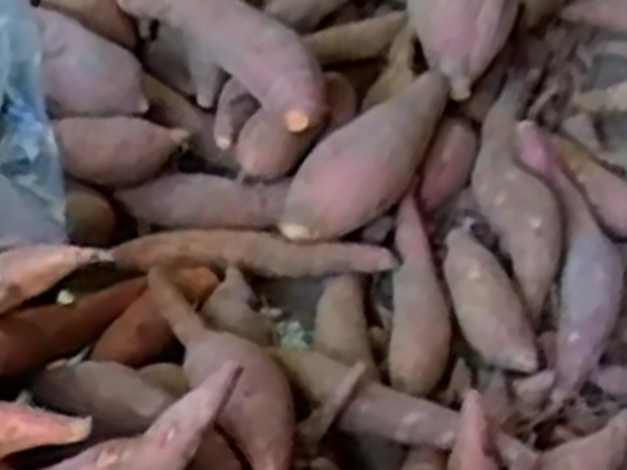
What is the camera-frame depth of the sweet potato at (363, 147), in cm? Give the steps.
Opposite edges: (279, 223), (443, 113)
Real size parallel to the image plane: about 10.7 cm
Size in the image = sqrt((443 - 279)^2 + (223 - 113)^2) = 197 px
Focal length: about 1130 px
Distance from the camera = focal length * real size / size in the image = 1130 * 10.7 / 197 = 61.4 cm
